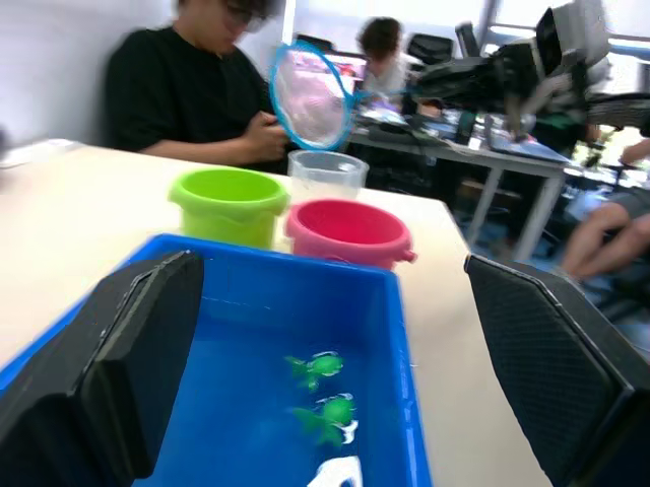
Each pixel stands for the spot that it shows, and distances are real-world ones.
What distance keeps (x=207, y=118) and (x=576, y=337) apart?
1.019 meters

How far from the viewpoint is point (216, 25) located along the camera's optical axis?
0.909 m

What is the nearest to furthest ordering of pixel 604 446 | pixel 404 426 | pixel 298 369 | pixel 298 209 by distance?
pixel 604 446 < pixel 404 426 < pixel 298 369 < pixel 298 209

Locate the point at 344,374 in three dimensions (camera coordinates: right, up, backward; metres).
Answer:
(0.017, -0.095, -0.290)

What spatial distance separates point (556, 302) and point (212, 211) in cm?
33.9

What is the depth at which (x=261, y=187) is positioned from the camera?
45.3cm

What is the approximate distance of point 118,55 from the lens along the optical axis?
86.2 cm

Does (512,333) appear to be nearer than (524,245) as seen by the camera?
Yes

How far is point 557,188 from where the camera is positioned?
123.3 cm

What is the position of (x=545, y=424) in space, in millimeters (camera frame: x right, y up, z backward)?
(40, -32, -69)

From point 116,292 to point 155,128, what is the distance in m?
0.898

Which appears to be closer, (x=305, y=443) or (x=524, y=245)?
(x=305, y=443)

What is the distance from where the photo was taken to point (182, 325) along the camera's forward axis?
0.083m

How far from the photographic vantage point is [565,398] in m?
0.064

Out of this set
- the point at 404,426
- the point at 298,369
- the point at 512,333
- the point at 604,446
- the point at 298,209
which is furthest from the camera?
the point at 298,209

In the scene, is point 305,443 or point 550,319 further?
point 305,443

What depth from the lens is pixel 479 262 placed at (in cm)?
9.4

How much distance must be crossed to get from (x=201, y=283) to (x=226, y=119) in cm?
99.4

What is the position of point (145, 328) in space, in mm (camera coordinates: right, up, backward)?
(-28, -13, -63)

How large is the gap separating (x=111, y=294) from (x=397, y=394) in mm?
171

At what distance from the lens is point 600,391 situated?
0.189 ft

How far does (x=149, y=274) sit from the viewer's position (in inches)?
2.91

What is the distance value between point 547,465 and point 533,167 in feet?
4.342
